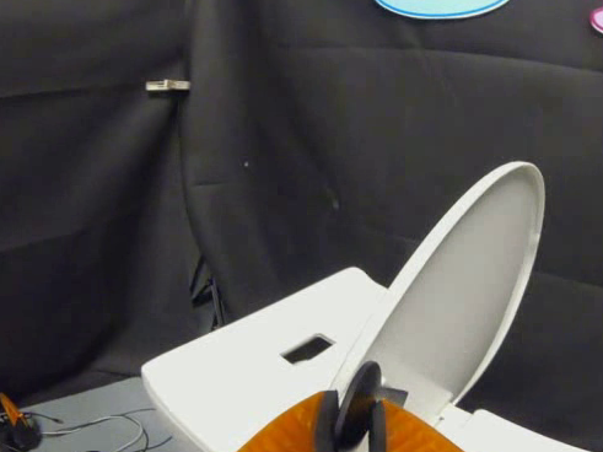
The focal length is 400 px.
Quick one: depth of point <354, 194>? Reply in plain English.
Seen from the camera, point <354, 194> lies at a depth of 0.805 m.
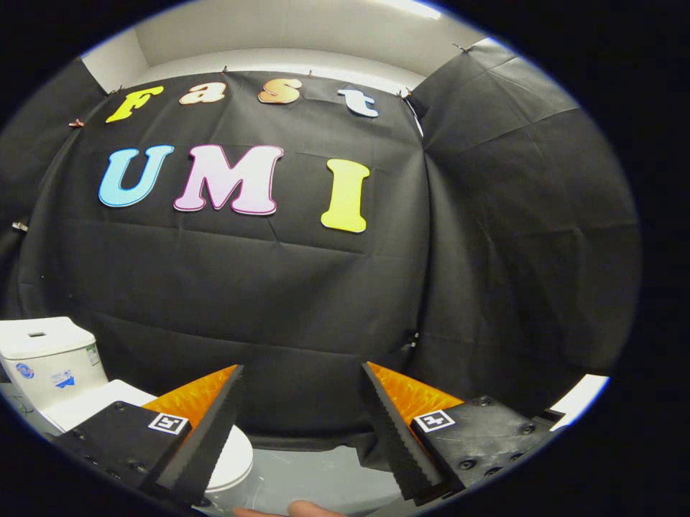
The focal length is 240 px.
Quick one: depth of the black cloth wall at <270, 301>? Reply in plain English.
Seen from the camera, the black cloth wall at <270, 301> lies at a depth of 0.669 m.
